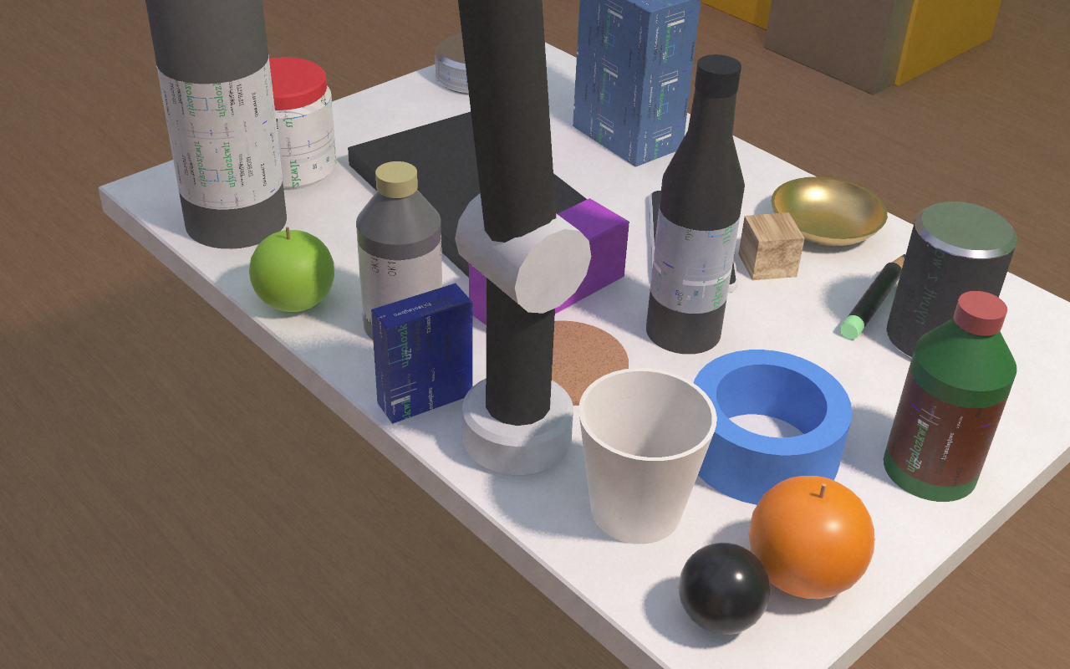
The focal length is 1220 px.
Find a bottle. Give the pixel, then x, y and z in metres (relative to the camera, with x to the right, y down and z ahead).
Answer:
[698,218], at (0.117, -0.083, 0.876)

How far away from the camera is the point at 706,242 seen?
889mm

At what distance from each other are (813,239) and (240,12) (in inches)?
19.98

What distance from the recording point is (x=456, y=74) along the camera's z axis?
4.149 feet

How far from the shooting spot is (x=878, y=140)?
2526 millimetres

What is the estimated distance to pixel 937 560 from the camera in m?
0.80

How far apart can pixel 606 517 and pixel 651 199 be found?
408 millimetres

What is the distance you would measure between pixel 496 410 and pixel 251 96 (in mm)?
344

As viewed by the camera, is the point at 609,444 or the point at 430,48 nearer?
the point at 609,444

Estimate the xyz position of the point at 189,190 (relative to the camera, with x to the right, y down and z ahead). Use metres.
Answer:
(-0.288, -0.120, 1.020)

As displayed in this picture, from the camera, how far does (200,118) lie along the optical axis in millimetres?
969

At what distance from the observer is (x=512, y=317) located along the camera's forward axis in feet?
2.54

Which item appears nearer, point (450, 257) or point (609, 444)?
point (609, 444)

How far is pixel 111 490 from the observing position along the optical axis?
1.69m

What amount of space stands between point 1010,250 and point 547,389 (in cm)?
35.7

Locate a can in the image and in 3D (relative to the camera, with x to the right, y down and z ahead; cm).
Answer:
(947, 267), at (30.1, -4.9, 89.3)

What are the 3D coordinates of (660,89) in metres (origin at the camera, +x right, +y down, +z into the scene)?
(0.117, -0.228, 1.137)

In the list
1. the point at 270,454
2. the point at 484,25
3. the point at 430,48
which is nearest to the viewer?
the point at 484,25

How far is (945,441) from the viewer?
2.638ft
